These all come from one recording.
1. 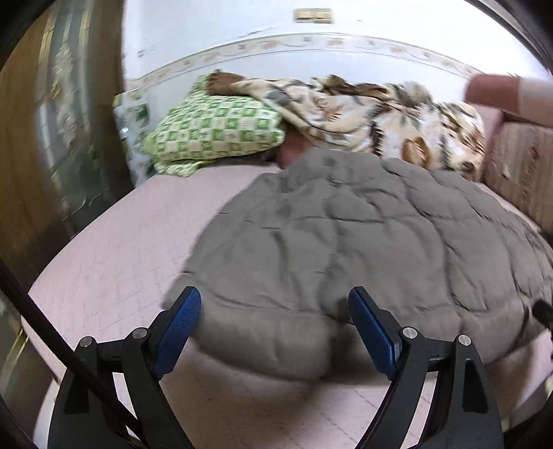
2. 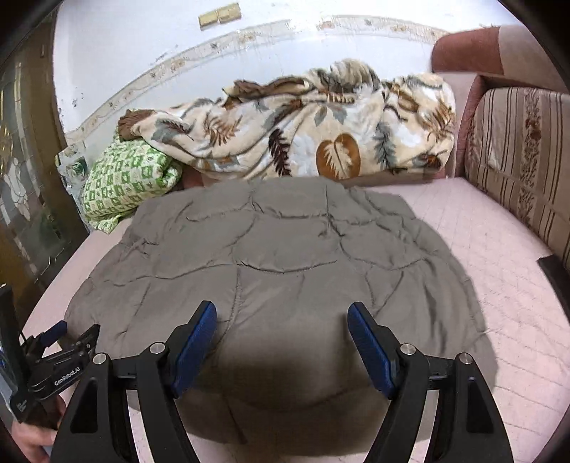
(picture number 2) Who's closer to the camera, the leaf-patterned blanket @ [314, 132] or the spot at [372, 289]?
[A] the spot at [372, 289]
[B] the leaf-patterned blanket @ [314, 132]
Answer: [A]
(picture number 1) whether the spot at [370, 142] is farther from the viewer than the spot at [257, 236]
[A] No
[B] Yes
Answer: [B]
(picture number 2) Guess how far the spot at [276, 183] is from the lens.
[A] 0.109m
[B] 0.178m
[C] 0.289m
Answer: [C]
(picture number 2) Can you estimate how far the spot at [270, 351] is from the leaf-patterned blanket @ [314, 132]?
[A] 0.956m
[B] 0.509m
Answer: [B]
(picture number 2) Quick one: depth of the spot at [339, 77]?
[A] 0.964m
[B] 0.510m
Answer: [B]
